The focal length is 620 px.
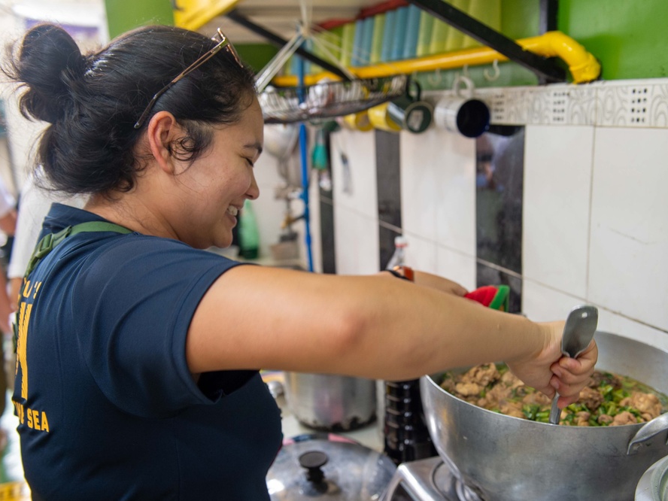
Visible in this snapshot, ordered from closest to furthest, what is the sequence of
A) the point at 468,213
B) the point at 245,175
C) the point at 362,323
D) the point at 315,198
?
the point at 362,323 < the point at 245,175 < the point at 468,213 < the point at 315,198

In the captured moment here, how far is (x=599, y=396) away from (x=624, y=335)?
0.81ft

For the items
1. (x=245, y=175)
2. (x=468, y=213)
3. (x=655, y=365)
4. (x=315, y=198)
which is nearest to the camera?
(x=245, y=175)

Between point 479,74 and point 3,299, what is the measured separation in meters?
1.85

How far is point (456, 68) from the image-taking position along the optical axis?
1697 millimetres

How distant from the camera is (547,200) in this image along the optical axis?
4.55ft

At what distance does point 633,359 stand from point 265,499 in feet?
2.19

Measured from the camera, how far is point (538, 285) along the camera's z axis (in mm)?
1446

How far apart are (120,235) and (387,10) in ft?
5.10

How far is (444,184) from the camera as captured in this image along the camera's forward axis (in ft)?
5.99

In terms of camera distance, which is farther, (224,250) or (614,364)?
(224,250)

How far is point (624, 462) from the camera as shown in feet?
2.62

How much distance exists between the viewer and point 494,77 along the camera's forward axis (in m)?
1.51

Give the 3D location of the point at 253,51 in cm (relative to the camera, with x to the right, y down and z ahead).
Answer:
(-40, -98, 305)

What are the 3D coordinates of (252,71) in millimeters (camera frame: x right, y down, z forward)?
(-109, -240, 830)

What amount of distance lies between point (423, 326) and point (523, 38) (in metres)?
1.05

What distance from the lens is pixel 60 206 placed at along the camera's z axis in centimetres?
80

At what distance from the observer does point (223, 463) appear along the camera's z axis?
0.79 meters

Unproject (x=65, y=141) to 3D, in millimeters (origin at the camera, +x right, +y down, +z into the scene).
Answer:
(-341, -138, 791)

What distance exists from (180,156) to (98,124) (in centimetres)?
11

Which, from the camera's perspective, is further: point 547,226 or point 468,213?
point 468,213

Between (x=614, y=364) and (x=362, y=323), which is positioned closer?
(x=362, y=323)

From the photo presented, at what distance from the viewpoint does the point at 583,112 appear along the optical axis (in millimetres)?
1240
